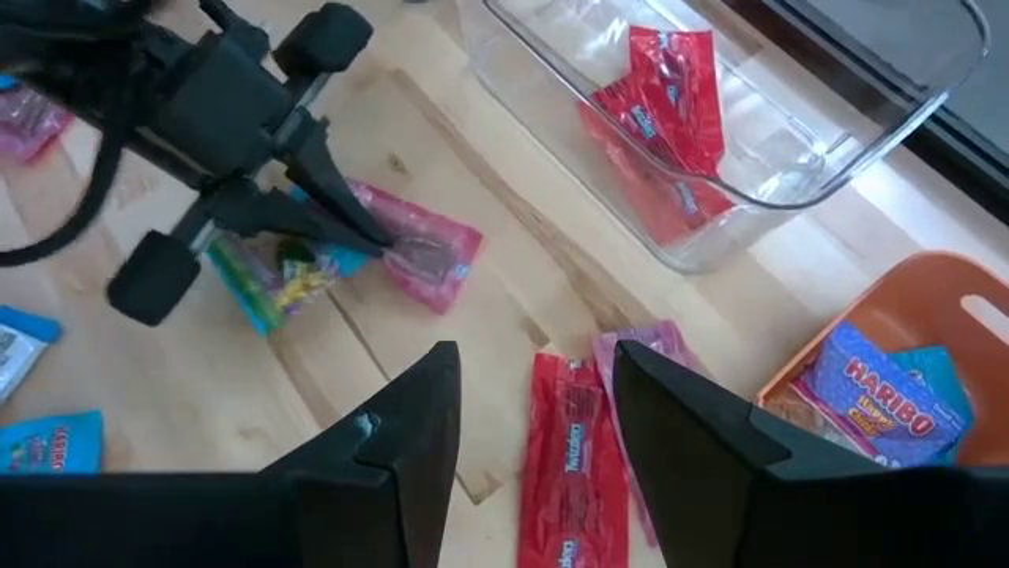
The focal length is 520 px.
(1) In this photo, which edge of the purple candy packet seen at (885, 409) faces toward the red wrapper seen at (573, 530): right or left?
Solution: left
(2) If a gripper meant to grasp the rightmost of the purple candy packet seen at (885, 409) or the red wrapper in the image slipped onto the other one, which did it end up grasping?
Solution: the red wrapper
